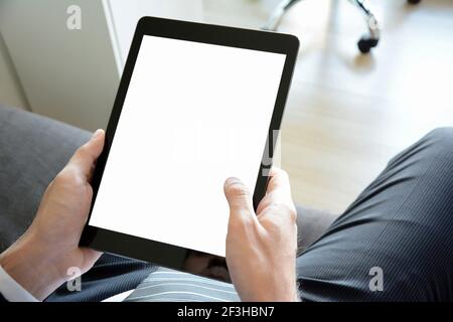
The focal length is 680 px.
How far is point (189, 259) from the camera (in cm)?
65.8
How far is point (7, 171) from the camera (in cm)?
85.1
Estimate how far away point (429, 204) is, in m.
0.75
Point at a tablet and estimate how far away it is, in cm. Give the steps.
Location: (187, 140)
Endpoints: (137, 257), (234, 29)
Apparent size = sqrt((234 - 137)**2 + (257 - 29)**2) = 248 px
Actual size ~ 24.6 cm
Depth = focal length * actual size / apparent size = 680 * 24.6 / 248 = 67.5 cm
